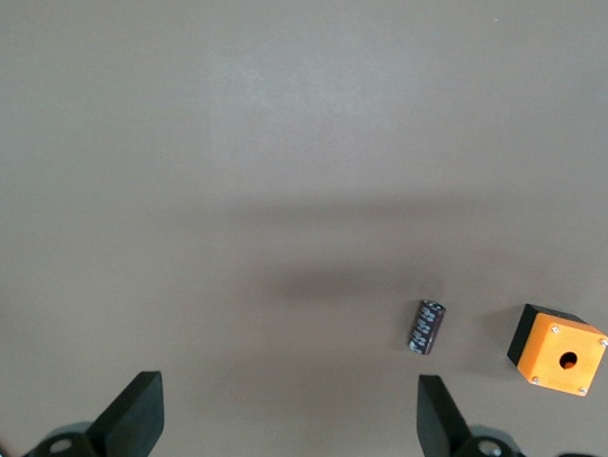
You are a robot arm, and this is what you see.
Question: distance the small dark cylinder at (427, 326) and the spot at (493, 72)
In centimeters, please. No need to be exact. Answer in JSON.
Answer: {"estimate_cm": 31}

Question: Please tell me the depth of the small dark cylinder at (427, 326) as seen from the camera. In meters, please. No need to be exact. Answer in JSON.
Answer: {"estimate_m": 0.52}

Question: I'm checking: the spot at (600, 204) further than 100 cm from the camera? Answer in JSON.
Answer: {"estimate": false}

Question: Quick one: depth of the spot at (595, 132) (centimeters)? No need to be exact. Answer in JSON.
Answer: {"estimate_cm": 49}

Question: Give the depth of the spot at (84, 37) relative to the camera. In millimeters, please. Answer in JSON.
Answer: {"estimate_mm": 497}

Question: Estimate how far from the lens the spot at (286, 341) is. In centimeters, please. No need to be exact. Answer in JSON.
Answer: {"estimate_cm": 56}

